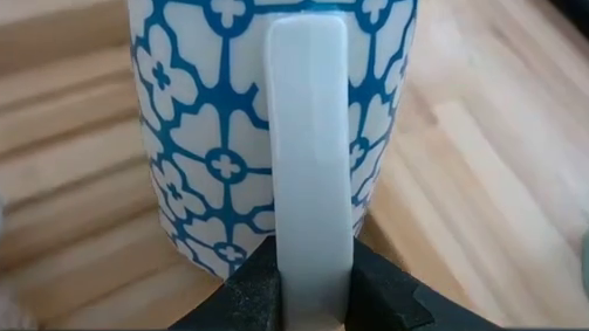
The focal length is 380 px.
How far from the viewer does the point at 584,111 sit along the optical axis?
24.7 cm

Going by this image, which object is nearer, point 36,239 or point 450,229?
point 36,239

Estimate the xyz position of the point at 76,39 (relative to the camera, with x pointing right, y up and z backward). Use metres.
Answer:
(-0.114, 0.066, -0.195)

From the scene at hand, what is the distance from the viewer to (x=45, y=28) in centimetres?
18.3

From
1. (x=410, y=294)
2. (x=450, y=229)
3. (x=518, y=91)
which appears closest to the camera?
(x=410, y=294)

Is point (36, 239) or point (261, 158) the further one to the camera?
point (36, 239)

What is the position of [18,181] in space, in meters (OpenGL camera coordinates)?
(-0.123, -0.007, -0.161)

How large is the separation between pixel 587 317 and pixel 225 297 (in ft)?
0.630

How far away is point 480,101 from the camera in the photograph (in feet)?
0.773

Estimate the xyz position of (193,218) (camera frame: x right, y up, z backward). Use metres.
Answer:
(-0.031, -0.016, -0.115)

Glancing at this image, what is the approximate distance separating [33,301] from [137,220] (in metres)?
0.049

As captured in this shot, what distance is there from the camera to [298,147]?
7.6 cm

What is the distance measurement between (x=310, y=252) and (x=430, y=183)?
5.37 inches

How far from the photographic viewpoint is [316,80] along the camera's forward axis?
0.074 metres

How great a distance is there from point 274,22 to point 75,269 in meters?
0.133

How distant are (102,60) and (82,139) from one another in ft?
0.167

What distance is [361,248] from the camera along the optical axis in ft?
0.312

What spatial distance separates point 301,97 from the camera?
0.075 meters

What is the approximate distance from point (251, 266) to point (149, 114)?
0.051 metres

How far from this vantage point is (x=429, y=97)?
230mm

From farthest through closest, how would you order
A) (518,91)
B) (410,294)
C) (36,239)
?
(518,91) → (36,239) → (410,294)

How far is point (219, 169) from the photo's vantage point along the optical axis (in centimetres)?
9.8
